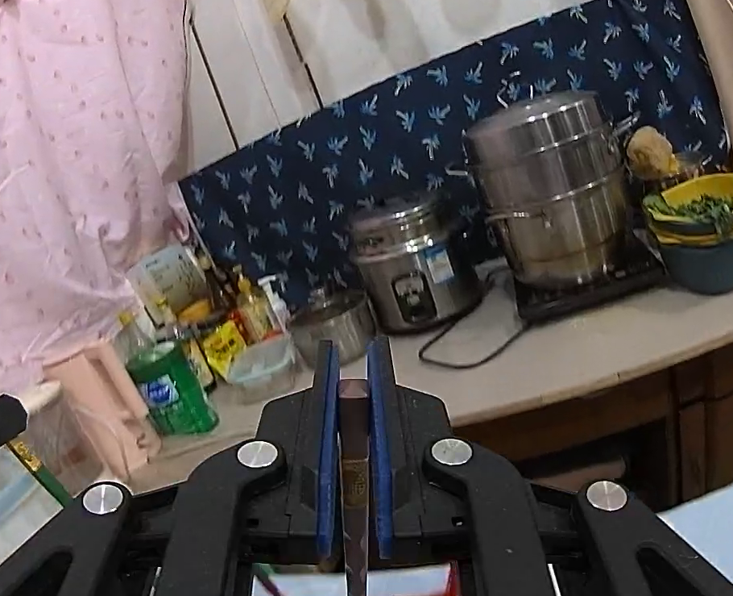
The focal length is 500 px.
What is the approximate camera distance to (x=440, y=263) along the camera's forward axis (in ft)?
3.237

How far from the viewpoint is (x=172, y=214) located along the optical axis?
52.42 inches

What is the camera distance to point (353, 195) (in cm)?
124.9

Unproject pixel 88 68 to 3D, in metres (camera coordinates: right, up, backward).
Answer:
(-0.695, 0.549, -1.003)

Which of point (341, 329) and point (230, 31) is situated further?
point (230, 31)

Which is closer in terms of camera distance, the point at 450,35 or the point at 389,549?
the point at 389,549

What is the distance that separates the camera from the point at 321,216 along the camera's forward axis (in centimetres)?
130.4

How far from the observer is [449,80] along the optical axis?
3.538ft

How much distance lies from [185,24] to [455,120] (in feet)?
2.820

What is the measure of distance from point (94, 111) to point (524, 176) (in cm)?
100.0

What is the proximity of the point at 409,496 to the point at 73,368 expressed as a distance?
845 mm

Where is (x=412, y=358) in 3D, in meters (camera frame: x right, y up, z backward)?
(0.086, -0.116, -0.946)

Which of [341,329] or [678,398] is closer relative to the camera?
[678,398]

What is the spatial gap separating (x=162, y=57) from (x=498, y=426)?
1245 millimetres

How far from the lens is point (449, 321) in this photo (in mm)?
1028

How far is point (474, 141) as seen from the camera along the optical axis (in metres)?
0.850

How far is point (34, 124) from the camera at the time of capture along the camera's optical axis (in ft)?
2.975

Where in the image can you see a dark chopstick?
(354, 498)
